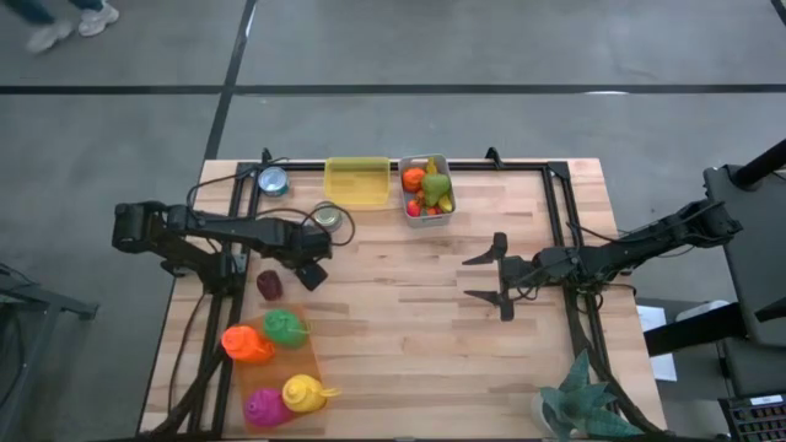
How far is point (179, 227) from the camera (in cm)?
67.8
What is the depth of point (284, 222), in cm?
81.3
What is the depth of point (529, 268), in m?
0.825
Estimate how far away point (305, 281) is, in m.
0.947
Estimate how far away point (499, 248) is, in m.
0.856
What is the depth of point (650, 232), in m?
0.747
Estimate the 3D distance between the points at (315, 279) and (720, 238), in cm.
83.0
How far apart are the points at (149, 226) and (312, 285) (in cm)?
37.5
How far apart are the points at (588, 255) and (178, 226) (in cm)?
78.9
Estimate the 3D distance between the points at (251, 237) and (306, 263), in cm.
23.1
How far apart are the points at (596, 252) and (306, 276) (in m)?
0.648
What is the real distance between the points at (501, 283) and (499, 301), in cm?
4.4
